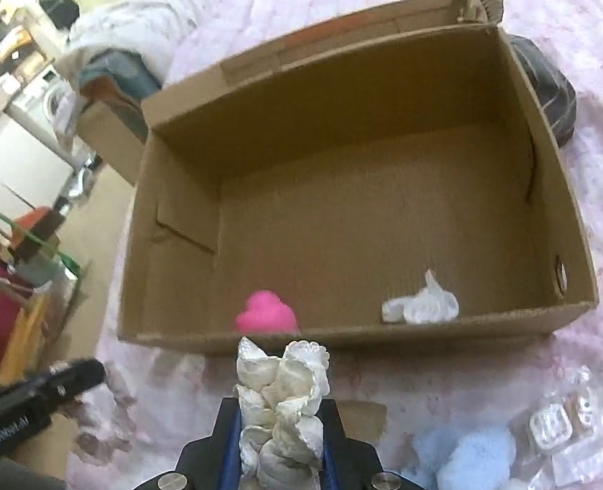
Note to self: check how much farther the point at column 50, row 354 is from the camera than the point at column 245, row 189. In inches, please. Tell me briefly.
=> Estimated 37.6 inches.
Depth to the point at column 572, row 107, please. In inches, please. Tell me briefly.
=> 10.2 inches from the camera.
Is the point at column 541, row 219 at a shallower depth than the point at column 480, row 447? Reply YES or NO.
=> NO
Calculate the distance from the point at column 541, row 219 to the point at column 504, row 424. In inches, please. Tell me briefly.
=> About 5.0 inches, straight-line.
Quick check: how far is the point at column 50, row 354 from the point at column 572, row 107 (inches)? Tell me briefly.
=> Somewhere around 70.1 inches.
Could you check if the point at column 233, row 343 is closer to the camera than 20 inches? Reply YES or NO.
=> YES
